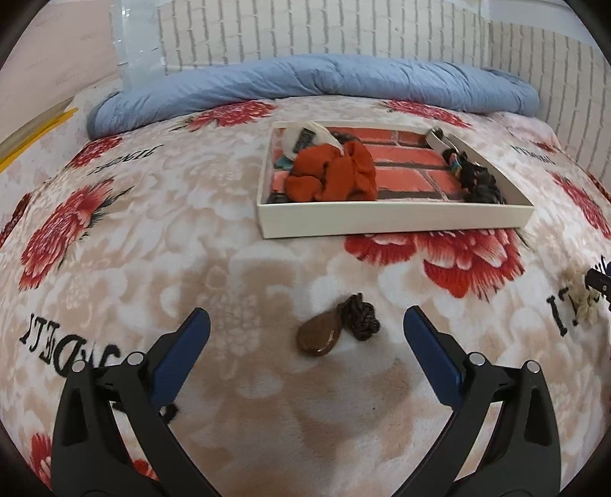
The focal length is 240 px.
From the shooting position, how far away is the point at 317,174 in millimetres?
201

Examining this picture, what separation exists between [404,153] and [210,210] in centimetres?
29.4

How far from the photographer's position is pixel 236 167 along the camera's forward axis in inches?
11.88

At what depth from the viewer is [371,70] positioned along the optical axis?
0.62m

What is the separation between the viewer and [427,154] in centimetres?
33.8

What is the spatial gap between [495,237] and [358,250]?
17.2cm

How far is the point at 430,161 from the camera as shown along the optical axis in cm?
31.9

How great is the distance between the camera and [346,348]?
0.449ft

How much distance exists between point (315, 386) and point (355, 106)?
0.65 metres

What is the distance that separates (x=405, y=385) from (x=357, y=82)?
803 millimetres

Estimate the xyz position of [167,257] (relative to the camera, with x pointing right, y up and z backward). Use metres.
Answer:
(-0.126, -0.013, -0.188)

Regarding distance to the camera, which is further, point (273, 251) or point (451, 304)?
point (273, 251)

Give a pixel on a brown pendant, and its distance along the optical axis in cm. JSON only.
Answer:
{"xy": [319, 337], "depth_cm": 13.8}

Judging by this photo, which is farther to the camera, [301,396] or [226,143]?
[226,143]

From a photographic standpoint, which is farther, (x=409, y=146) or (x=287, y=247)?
(x=409, y=146)

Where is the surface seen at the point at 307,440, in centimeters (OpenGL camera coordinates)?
(0.1, -10.7, -9.5)

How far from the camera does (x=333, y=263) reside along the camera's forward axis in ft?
0.61

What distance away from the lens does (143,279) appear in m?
0.17
